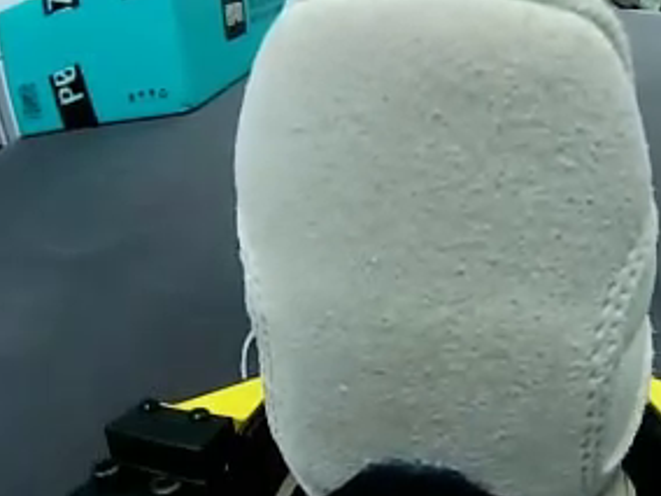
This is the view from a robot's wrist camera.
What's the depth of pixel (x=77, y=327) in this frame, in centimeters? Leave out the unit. 20.2
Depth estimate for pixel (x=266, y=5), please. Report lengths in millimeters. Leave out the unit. 586
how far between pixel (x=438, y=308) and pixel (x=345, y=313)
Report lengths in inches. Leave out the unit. 0.5
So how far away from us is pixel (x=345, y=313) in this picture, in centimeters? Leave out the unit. 6.4
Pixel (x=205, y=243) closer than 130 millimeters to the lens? no
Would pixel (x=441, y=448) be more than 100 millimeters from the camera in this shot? no
